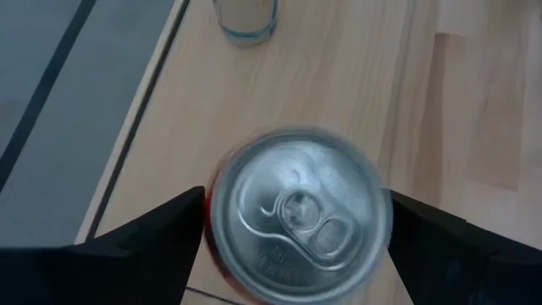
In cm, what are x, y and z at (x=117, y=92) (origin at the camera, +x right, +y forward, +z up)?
(-67.4, 118.0, 27.0)

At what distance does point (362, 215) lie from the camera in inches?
3.31

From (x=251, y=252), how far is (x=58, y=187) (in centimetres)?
133.3

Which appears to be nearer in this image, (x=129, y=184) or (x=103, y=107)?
(x=129, y=184)

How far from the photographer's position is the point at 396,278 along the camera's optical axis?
9.19 inches

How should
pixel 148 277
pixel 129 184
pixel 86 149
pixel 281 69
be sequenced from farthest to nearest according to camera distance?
pixel 86 149 > pixel 281 69 > pixel 129 184 > pixel 148 277

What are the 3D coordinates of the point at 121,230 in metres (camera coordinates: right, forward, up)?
(-0.037, 0.067, -0.019)

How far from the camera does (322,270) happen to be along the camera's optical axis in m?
0.082

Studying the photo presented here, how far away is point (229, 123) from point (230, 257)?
0.156m

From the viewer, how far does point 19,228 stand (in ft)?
3.511

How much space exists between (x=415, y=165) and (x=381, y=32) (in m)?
0.125

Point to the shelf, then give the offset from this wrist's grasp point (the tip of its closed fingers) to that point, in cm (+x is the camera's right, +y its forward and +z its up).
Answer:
(196, 111), offset (-7.4, 11.8, 5.5)

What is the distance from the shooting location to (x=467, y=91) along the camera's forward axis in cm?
27.2

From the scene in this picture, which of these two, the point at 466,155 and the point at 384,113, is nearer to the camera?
the point at 384,113

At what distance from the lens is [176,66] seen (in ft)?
0.780

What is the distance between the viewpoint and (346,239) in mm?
83

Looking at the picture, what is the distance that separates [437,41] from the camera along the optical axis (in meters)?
0.286

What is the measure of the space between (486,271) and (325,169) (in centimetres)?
4.6
